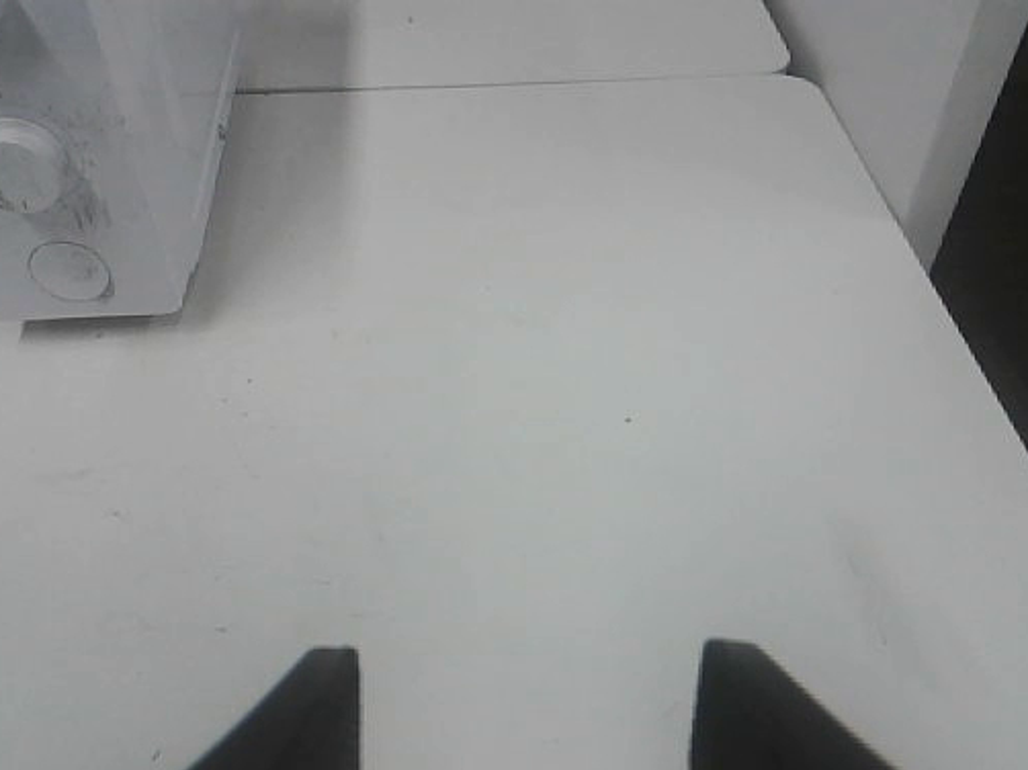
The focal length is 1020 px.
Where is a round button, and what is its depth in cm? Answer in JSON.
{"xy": [68, 271], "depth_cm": 48.8}
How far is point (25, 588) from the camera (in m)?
0.421
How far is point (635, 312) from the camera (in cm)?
54.3
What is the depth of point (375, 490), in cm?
45.7
